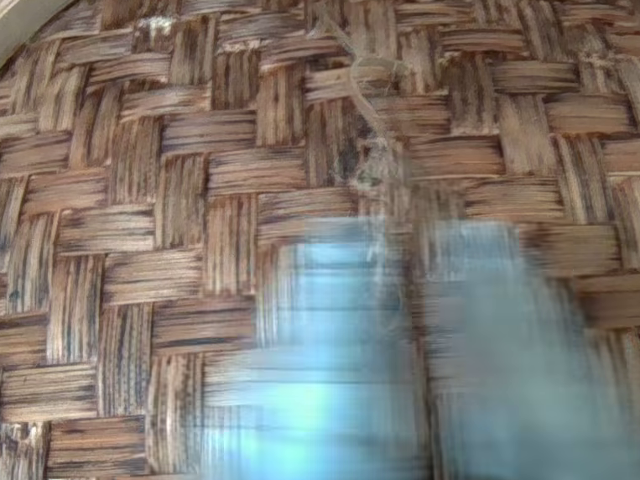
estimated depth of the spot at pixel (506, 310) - 10.2 cm
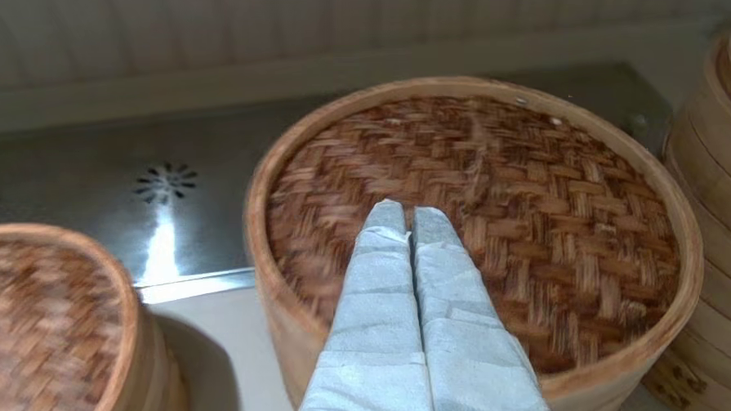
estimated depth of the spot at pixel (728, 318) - 37.6 cm
